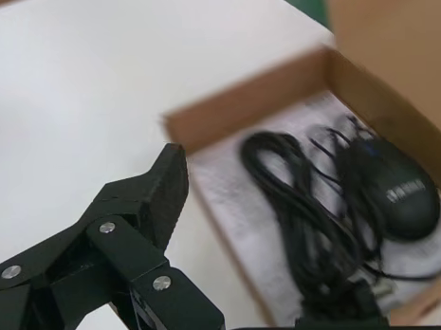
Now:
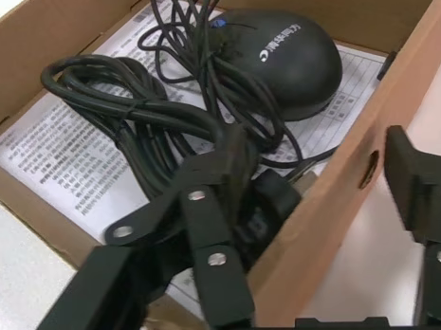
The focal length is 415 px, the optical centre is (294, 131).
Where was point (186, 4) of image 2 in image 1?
[348, 113]
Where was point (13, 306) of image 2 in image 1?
hidden
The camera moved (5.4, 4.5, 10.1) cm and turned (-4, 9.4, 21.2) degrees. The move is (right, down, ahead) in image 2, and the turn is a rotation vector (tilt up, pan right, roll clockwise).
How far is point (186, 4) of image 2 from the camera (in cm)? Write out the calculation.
In image 1: (348, 113)
Lens distortion: small
Without the rotation = (348, 113) rotated by (4, -9.4, -21.2) degrees = (266, 79)
Shift in x = 266 - 186 = 80 px
Pixels from centre = 266 - 294 = -28 px
Depth = (focal length * move right - pixels from centre * move ahead) / shift = (415 * 5.4 - (-28) * 10.1) / 80 = (2241 - (-282.8)) / 80 = 2523.8 / 80 = 31.5 cm
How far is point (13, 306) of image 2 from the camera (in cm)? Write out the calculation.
In image 1: hidden, so can't triangulate
Depth ≈ 19.0 cm
